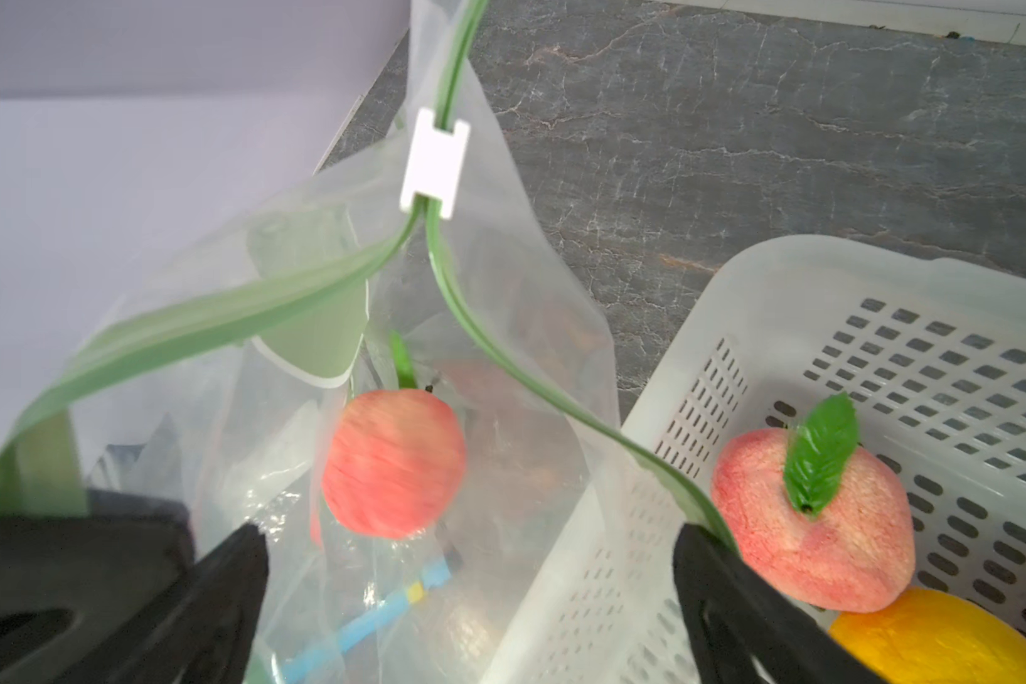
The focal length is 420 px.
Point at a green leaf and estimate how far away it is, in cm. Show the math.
Pixel: (824, 440)
Edge pixels: (795, 509), (844, 394)
Span in the image = √((844 − 795)² + (509 − 394)²) = 125 px
True span ≈ 5.0 cm
Depth = focal length × true span / span in the image = 420 × 5.0 / 125 = 16.8 cm
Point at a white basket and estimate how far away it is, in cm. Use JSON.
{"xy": [821, 317], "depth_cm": 19.3}
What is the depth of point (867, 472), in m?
0.174
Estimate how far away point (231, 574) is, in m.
0.085
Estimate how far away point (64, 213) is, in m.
0.420
